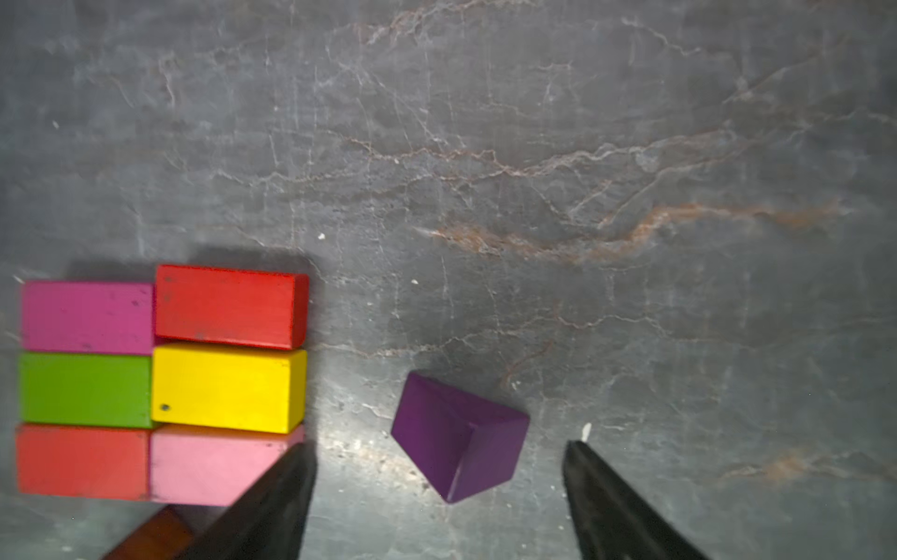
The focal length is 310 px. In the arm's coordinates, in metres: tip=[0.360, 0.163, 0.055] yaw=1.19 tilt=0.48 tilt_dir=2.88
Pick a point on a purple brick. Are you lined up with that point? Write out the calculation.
Purple brick: at (459, 434)
Where the gripper would land: (444, 423)
Error right in the image ~ 0.005 m
Error up in the image ~ -0.002 m
Image right, in the arm's axes = (cos(yaw), sin(yaw)) = (cos(1.19), sin(1.19)) = (0.372, 0.928)
Image up, in the arm's axes = (-sin(yaw), cos(yaw)) = (-0.928, 0.372)
Move = error right * image right + error up * image up = 0.005 * (0.372, 0.928) + (-0.002) * (-0.928, 0.372) = (0.004, 0.004) m
Goal = tip + move = (0.360, 0.163) + (0.004, 0.004) = (0.364, 0.167) m
Distance to move = sqrt(0.004**2 + 0.004**2) = 0.006 m
Lined up (within 0.02 m)? 0.006 < 0.02, so yes
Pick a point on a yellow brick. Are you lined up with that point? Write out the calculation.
Yellow brick: at (216, 386)
Where the gripper would land: (444, 423)
Error right in the image ~ -0.097 m
Error up in the image ~ 0.009 m
Image right, in the arm's axes = (cos(yaw), sin(yaw)) = (cos(1.19), sin(1.19)) = (0.372, 0.928)
Image up, in the arm's axes = (-sin(yaw), cos(yaw)) = (-0.928, 0.372)
Move = error right * image right + error up * image up = -0.097 * (0.372, 0.928) + 0.009 * (-0.928, 0.372) = (-0.044, -0.087) m
Goal = tip + move = (0.360, 0.163) + (-0.044, -0.087) = (0.316, 0.076) m
Distance to move = sqrt((-0.044)**2 + (-0.087)**2) = 0.097 m
Lined up (within 0.02 m)? 0.097 >= 0.02, so no
